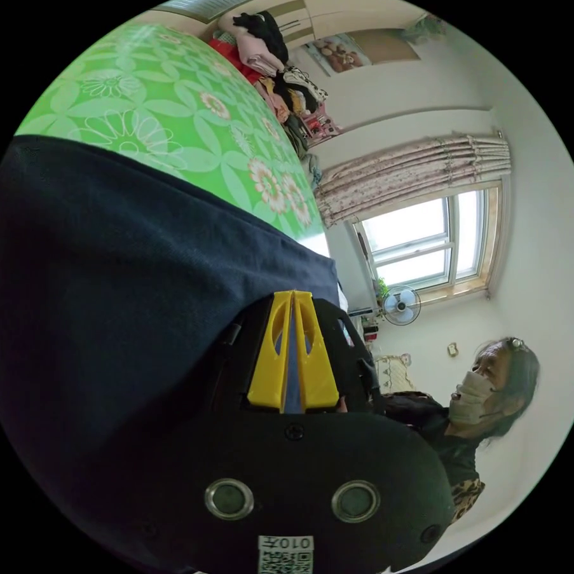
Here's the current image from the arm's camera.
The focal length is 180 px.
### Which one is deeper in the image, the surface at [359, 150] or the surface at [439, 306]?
I think the surface at [439, 306].

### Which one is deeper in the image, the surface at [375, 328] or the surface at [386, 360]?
I think the surface at [375, 328].

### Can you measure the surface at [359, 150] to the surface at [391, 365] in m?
Best guess: 3.80 m.

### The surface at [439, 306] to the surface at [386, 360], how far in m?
Just about 1.89 m.

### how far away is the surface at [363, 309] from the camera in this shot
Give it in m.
It's roughly 3.57 m from the lens.

